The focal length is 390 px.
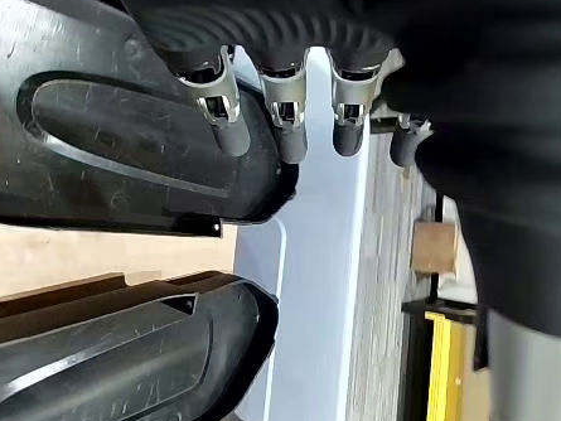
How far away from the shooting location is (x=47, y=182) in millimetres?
255

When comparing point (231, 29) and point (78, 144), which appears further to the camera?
point (78, 144)

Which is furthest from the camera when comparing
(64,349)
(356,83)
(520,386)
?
(64,349)

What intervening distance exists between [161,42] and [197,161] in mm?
265

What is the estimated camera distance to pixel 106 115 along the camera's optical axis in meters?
0.287

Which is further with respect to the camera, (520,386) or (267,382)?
(267,382)

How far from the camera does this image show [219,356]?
0.398m

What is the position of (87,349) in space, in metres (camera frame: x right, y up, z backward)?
(-0.131, -0.096, -0.275)

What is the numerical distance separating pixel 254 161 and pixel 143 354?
0.213 metres

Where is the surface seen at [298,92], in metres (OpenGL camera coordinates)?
(0.007, 0.044, -0.152)

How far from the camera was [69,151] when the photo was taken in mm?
268

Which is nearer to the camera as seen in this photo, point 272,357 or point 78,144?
point 78,144

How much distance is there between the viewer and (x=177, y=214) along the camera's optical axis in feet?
1.119

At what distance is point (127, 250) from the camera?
0.311 m

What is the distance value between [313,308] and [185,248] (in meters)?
0.173

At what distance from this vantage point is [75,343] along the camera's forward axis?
267 mm

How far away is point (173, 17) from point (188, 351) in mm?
326

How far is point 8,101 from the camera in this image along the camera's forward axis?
23.6 centimetres

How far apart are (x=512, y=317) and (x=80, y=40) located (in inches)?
11.49

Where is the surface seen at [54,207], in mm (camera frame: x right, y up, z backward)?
(-140, 1, -258)

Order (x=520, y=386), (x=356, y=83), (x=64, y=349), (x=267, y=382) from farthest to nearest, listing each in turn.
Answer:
(x=267, y=382) > (x=64, y=349) > (x=356, y=83) > (x=520, y=386)

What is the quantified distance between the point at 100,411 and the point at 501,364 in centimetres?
30.0

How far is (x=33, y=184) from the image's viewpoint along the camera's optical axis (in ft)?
0.817
